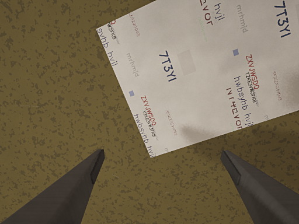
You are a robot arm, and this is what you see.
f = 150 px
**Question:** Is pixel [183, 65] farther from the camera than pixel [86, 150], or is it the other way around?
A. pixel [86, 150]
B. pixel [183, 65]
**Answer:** A

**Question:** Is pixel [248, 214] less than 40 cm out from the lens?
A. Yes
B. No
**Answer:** A

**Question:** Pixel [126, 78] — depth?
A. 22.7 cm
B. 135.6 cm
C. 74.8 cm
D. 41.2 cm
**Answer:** A

